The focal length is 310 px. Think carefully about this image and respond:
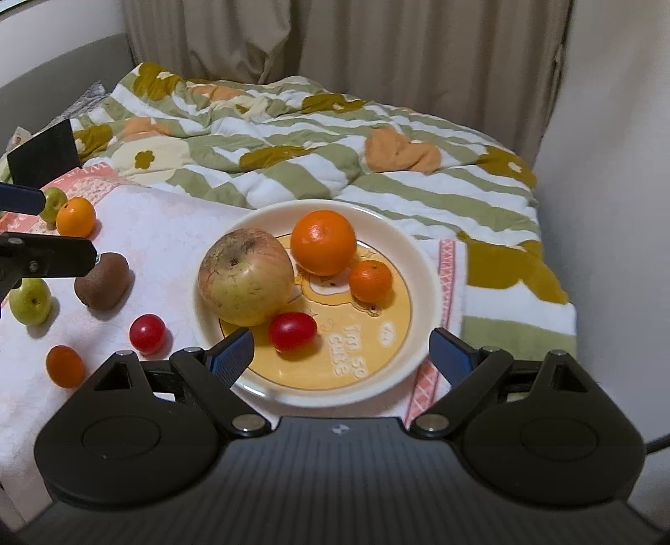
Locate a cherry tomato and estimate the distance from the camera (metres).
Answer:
(292, 330), 0.211 metres

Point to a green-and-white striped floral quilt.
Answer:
(318,143)

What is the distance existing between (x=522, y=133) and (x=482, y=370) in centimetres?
136.2

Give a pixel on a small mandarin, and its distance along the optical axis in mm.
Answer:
(369,280), 249 mm

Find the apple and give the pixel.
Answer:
(246, 277)

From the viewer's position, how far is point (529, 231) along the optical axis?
0.621m

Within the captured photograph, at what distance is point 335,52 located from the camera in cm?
114.6

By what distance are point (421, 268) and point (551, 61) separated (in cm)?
113.8

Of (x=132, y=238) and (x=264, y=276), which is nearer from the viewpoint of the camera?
(x=264, y=276)

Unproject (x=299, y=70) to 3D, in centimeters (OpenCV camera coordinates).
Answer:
(-18.2, -86.5, 122.8)

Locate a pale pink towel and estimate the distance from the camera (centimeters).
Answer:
(168,235), 31.0 centimeters

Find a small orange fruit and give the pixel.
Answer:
[65,366]

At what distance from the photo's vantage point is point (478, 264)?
0.447 meters

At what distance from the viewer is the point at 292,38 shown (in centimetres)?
110.1

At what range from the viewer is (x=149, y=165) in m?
0.727

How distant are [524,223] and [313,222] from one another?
598 millimetres

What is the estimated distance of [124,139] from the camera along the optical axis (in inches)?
31.33

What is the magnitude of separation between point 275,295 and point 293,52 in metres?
1.355

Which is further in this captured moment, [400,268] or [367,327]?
[400,268]

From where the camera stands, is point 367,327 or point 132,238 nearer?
point 367,327

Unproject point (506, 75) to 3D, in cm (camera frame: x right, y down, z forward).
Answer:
(68.3, -75.7, 98.0)

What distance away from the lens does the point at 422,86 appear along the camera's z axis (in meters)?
1.144

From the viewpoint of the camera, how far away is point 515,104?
3.438ft
